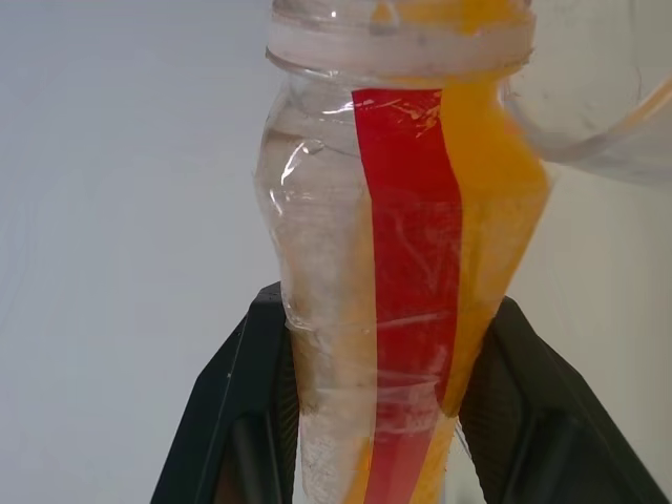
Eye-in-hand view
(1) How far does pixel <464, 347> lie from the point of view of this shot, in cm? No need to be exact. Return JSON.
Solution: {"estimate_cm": 7}
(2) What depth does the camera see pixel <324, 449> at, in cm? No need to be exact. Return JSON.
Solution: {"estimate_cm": 8}
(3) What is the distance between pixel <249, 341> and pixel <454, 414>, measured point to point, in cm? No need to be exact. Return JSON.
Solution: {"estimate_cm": 4}
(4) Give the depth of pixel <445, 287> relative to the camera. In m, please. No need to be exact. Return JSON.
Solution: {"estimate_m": 0.06}
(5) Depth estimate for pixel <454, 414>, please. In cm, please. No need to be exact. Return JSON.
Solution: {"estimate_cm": 8}
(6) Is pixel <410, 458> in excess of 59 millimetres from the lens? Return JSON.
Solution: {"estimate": true}
